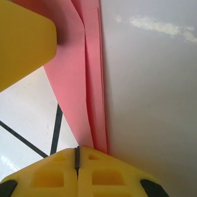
[request] Give the fingertip-relative position of the folded paper @ x=73, y=64, gripper frame. Answer in a sentence.
[reply] Go 0.2 centimetres to the left, 4.2 centimetres up and 1.4 centimetres forward.
